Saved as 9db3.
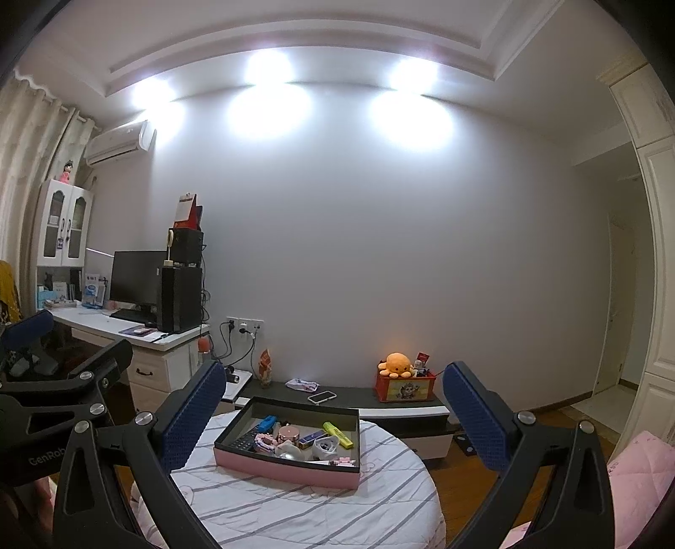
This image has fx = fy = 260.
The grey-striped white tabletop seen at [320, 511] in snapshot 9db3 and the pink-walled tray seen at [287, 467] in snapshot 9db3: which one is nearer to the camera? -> The nearer one is the grey-striped white tabletop.
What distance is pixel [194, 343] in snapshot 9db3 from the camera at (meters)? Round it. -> I'd estimate 1.3m.
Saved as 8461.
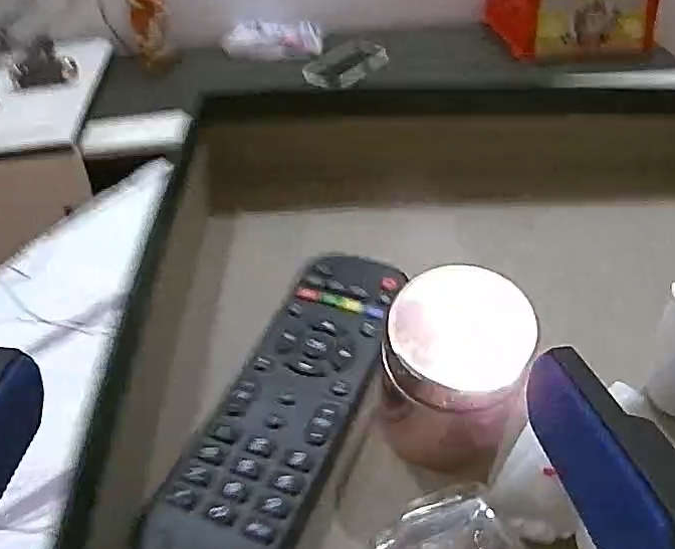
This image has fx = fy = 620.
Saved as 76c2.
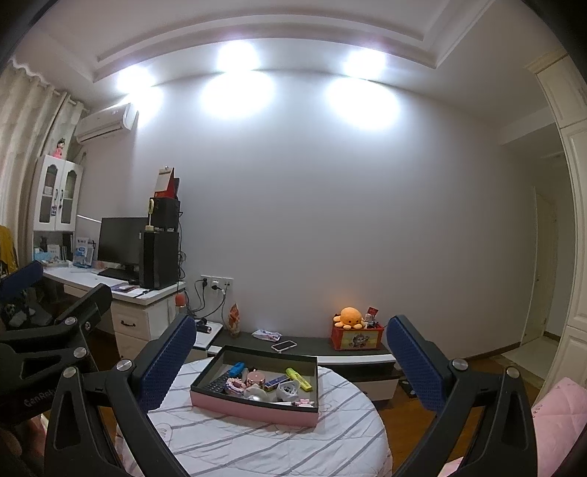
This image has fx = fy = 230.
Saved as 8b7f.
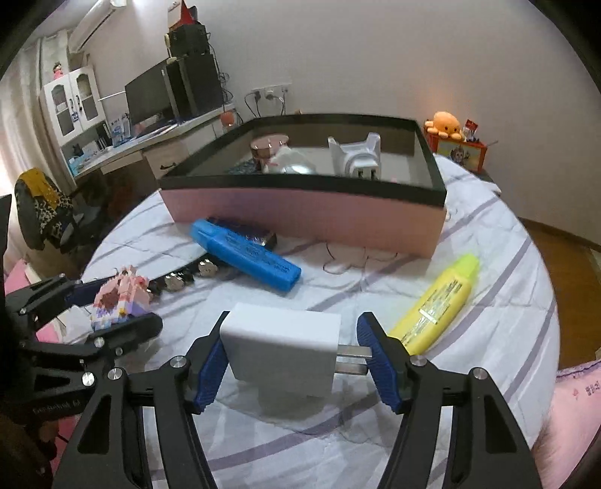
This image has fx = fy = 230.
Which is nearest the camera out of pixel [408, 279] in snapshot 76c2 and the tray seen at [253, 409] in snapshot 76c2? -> The tray seen at [253, 409] in snapshot 76c2 is in front.
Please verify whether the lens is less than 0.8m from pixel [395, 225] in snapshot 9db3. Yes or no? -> No
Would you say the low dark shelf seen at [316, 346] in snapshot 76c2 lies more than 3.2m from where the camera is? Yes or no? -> No
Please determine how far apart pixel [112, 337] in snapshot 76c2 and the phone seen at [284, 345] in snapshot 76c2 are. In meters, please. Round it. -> 1.7m or so.
